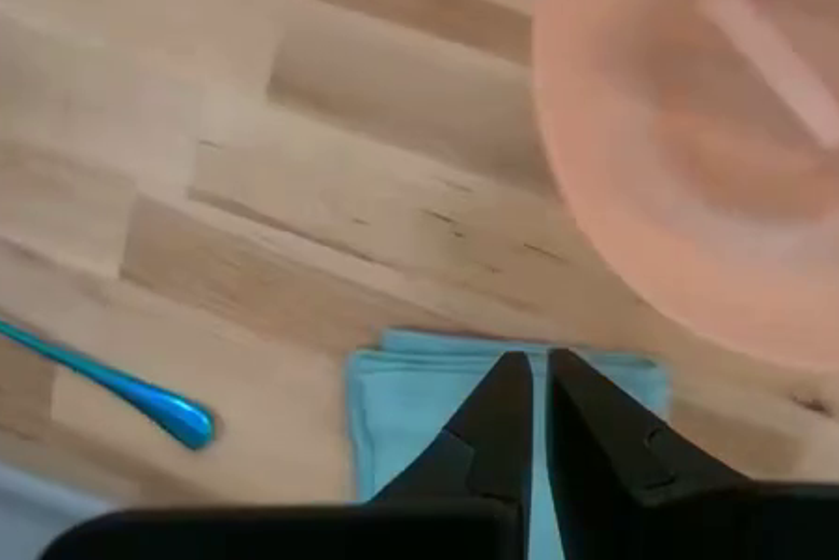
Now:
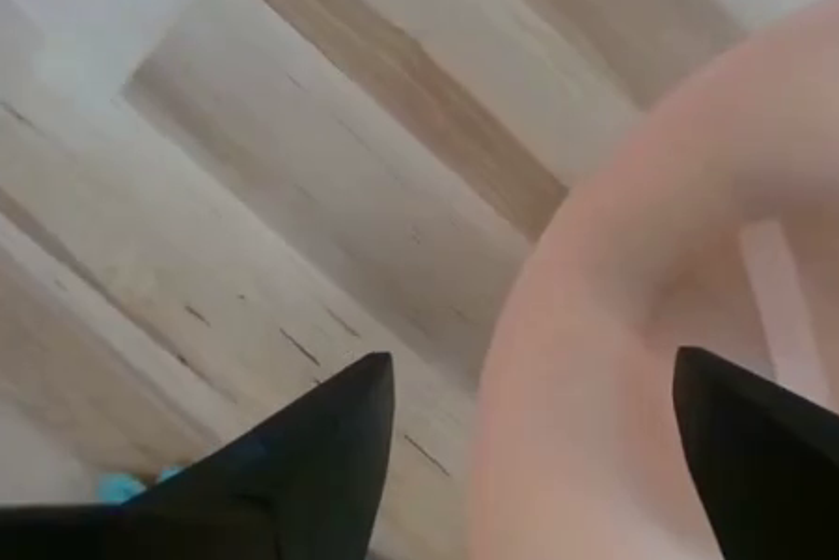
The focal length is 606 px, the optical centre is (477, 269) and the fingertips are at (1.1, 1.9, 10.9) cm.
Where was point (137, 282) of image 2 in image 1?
[317, 217]
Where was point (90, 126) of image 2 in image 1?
[255, 129]
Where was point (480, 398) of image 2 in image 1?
[562, 193]
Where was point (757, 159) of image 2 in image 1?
out of view
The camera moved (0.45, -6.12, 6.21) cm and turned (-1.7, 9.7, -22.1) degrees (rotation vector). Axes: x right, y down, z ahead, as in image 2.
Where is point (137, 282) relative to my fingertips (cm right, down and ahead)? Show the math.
Same point in image 1: (317, 217)
Lens distortion: small
With the camera's turn undone = (317, 217) rotated by (1.7, -9.7, 22.1) degrees = (240, 115)
Parallax in y = 115 - 282 = -167 px
Pixels from centre = 115 - 269 = -154 px
Depth = (focal length × move down - pixels from centre × move ahead) / parallax = (606 × (-6.12) - (-154) × 6.21) / (-167) = (-3708.72 - (-956.34)) / (-167) = -2752.38 / (-167) = 16.5 cm
Right of the camera = (x - centre x) × depth / focal length = (137 - 477) × 16.5 / 606 = -9.3 cm
Down from the camera = (y - centre y) × depth / focal length = (282 - 269) × 16.5 / 606 = 0.4 cm
Offset = (right, down, depth) - fingertips = (-9.3, 0.4, 16.5) - (1.1, 1.9, 10.9) = (-10.4, -1.5, 5.6) cm
If I closed now, would that point be between the fingertips? no
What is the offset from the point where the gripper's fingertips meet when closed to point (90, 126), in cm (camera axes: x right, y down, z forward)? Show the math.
Same point in image 1: (255, 129)
Lens distortion: small
With the camera's turn undone = (255, 129) rotated by (1.7, -9.7, 22.1) degrees = (211, -1)
Parallax in y = -1 - 126 = -127 px
Pixels from centre = -1 - 269 = -270 px
Depth = (focal length × move down - pixels from centre × move ahead) / parallax = (606 × (-6.12) - (-270) × 6.21) / (-127) = (-3708.72 - (-1676.7)) / (-127) = -2032.02 / (-127) = 16.0 cm
Right of the camera = (x - centre x) × depth / focal length = (90 - 477) × 16.0 / 606 = -10.2 cm
Down from the camera = (y - centre y) × depth / focal length = (126 - 269) × 16.0 / 606 = -3.8 cm
Offset = (right, down, depth) - fingertips = (-10.2, -3.8, 16.0) - (1.1, 1.9, 10.9) = (-11.3, -5.7, 5.1) cm
If I closed now, would that point be between the fingertips? no
